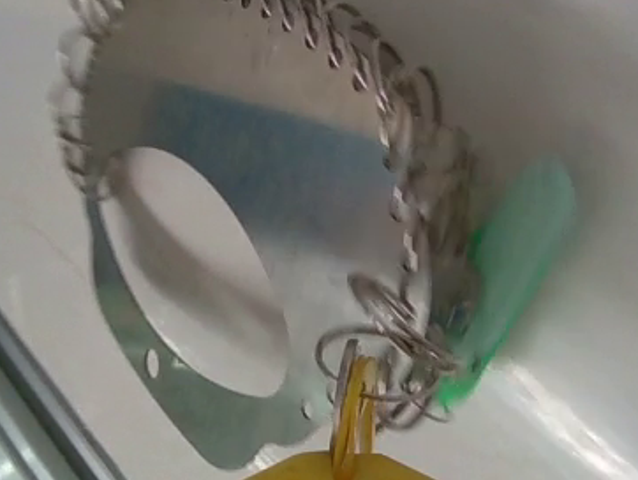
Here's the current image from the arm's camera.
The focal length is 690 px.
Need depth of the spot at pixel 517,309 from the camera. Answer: ~15.7 cm
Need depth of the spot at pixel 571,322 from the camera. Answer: ~15.8 cm
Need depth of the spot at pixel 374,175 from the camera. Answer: ~14.9 cm
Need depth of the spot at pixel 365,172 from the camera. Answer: ~15.1 cm
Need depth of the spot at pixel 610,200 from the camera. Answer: ~14.9 cm
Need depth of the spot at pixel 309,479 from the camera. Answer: ~8.3 cm
